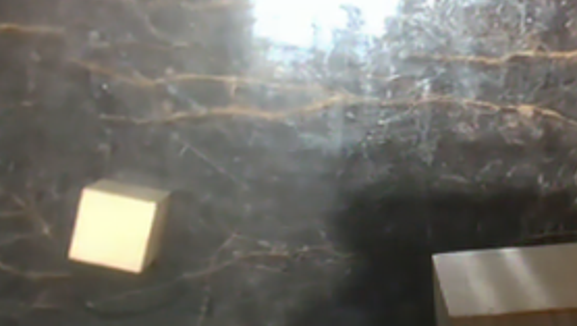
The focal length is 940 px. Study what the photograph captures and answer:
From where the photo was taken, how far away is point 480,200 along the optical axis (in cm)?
40.7

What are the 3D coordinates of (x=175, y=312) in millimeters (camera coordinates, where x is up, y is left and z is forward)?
(-66, 49, 425)

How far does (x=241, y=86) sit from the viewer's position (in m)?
0.411

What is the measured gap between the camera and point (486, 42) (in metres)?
0.399

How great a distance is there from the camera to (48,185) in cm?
42.2

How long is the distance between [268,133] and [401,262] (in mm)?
82

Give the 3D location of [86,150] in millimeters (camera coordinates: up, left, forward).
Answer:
(5, 87, 419)

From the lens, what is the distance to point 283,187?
0.414 m

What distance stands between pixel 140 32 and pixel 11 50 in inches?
2.15

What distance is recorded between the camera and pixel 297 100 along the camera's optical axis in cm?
40.9

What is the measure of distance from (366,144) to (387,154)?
1.0 centimetres

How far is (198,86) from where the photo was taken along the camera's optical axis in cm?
41.2

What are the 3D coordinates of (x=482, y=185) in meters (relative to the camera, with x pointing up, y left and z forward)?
(-0.010, -0.085, 0.406)

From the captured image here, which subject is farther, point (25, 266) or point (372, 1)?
point (25, 266)

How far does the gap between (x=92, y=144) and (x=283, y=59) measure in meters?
0.090

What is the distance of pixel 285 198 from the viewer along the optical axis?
16.32 inches

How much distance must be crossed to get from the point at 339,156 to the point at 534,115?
0.087 meters

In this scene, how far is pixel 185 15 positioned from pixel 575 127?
176mm

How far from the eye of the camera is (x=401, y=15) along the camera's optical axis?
401 millimetres
